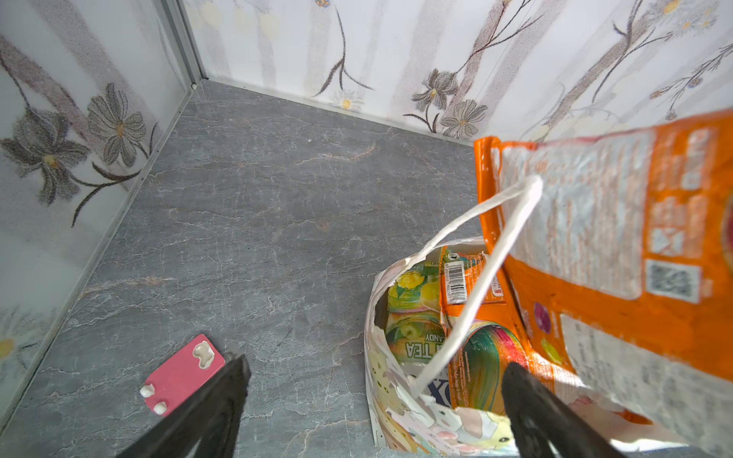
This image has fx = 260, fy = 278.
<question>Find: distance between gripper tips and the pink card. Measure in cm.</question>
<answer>Approx. 31.9 cm.</answer>
